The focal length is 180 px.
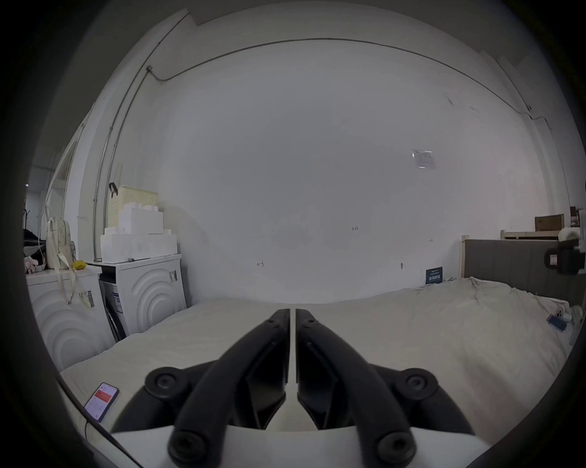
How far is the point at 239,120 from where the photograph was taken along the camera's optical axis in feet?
3.958

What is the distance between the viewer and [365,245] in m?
1.105

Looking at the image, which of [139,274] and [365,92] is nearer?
[139,274]

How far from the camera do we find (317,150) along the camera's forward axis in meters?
1.146

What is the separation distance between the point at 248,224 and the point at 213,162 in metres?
0.598

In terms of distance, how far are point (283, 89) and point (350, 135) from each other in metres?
0.726

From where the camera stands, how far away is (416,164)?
3.509ft

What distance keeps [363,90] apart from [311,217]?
1.245 m

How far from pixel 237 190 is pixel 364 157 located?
37.19 inches

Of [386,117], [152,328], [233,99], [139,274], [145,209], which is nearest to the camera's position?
[152,328]

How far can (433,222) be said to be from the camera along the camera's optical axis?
41.52 inches

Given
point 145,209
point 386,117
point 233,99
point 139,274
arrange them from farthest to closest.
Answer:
1. point 233,99
2. point 386,117
3. point 145,209
4. point 139,274

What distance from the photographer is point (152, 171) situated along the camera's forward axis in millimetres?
1296

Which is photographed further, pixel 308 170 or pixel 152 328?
pixel 308 170

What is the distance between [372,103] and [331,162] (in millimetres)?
708

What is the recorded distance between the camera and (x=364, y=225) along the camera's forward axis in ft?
3.640

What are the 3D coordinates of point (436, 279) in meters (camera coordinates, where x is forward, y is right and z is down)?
(1.036, 1.110, 0.352)

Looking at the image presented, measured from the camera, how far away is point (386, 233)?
109.3 cm

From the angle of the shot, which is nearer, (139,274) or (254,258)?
(139,274)

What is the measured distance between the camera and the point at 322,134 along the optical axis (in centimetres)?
114.3

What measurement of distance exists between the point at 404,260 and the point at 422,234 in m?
0.248

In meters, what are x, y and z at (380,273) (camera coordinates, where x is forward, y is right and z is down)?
(1.087, 0.595, 0.273)

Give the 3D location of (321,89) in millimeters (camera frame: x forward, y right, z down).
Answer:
(1140, 244, -1223)
